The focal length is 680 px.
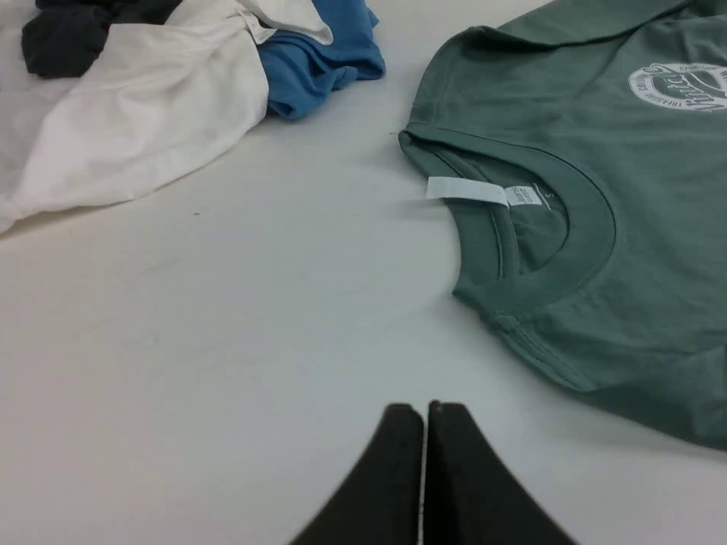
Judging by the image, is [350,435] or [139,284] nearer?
[350,435]

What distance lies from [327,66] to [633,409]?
357mm

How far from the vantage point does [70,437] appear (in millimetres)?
295

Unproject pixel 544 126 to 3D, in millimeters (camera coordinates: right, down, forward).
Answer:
(124, -100, 461)

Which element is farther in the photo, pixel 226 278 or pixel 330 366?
pixel 226 278

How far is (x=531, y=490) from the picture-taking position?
255mm

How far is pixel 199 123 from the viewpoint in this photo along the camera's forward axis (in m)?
0.465

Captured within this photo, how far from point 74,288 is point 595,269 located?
0.887 ft

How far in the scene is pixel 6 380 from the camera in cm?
32.4

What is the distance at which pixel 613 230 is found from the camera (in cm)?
36.7

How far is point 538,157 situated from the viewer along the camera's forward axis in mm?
429

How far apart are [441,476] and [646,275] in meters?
0.283

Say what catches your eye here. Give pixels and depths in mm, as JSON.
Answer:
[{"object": "collar", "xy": [528, 227], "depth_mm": 375}]

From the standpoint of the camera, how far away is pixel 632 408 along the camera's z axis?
0.895 ft

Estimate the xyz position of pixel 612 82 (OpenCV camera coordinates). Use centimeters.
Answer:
(18.5, -14.2, 50.1)

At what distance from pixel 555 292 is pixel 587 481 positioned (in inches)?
4.11

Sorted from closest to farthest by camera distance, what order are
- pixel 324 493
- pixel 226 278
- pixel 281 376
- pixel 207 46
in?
1. pixel 324 493
2. pixel 281 376
3. pixel 226 278
4. pixel 207 46

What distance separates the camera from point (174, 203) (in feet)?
1.395
